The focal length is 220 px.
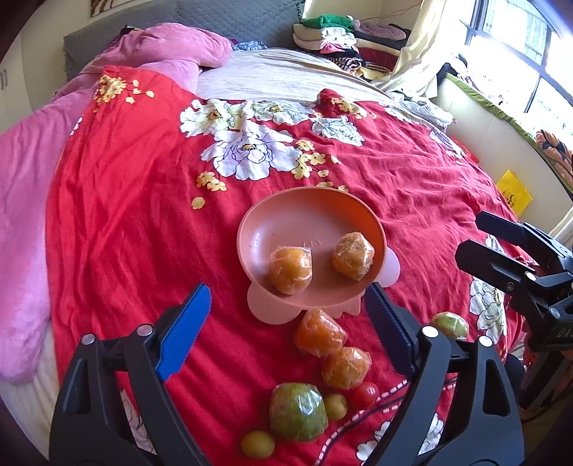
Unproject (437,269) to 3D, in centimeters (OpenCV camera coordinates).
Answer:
(18.2, 4.7, 21.7)

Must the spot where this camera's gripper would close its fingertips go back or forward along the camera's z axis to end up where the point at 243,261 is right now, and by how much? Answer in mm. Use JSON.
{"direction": "forward", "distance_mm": 61}

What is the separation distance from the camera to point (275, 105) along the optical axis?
1.470 feet

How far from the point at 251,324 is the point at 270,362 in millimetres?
37

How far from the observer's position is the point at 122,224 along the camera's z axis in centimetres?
21.7

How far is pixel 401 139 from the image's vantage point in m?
0.421

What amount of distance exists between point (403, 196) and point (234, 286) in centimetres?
25.7

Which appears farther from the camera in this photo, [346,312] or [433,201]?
[433,201]

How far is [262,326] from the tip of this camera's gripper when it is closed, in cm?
6.9

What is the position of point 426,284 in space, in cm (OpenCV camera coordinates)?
(15.8, 6.1, 20.7)

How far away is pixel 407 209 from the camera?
27.3 centimetres

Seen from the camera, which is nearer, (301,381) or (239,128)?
(301,381)

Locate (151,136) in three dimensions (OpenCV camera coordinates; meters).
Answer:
(-0.207, -0.143, 0.272)

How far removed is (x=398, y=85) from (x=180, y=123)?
5.294 feet

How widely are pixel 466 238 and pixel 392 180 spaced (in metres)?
0.150

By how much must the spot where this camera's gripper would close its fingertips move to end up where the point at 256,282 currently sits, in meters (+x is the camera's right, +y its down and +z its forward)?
(-0.026, 0.011, 0.054)

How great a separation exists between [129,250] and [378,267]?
26.9 centimetres

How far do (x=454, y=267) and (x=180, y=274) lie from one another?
1.029 feet

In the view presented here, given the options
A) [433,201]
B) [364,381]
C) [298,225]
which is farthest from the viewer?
[433,201]

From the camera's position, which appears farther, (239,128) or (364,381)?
(239,128)

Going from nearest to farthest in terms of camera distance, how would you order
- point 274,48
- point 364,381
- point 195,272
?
point 364,381
point 195,272
point 274,48

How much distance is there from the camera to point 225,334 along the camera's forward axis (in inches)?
6.59

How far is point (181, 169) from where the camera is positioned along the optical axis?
27.6 centimetres

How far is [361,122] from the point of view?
1.329 ft

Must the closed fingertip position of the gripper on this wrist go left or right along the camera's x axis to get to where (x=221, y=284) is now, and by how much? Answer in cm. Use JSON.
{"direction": "left", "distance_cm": 5.9}

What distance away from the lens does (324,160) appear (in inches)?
12.12

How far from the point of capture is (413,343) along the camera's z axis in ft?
0.193
